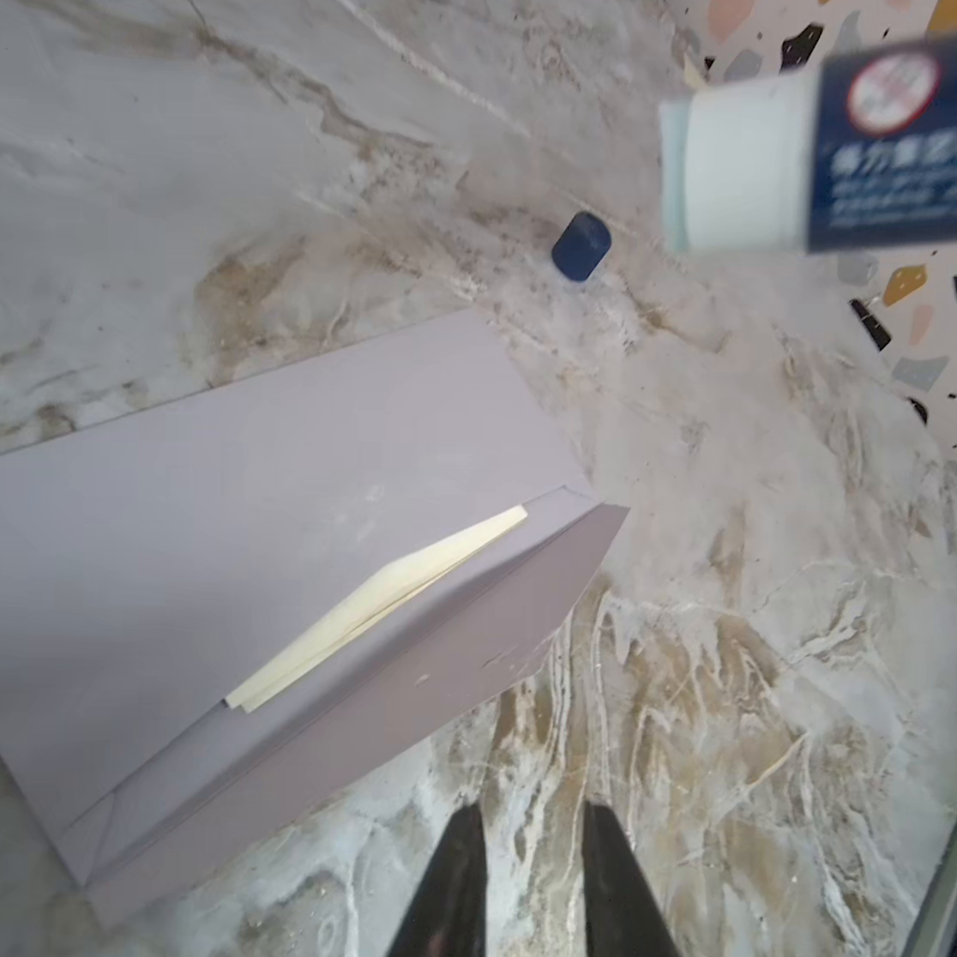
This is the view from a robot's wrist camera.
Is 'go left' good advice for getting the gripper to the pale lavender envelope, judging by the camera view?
Yes
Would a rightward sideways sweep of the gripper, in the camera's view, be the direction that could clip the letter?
No
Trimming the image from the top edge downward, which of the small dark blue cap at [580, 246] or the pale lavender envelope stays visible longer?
The pale lavender envelope
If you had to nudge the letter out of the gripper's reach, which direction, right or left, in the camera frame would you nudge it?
Left
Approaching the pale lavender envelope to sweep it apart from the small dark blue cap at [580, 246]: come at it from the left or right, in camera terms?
Right
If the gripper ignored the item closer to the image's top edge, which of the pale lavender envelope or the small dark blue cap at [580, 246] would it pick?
The pale lavender envelope
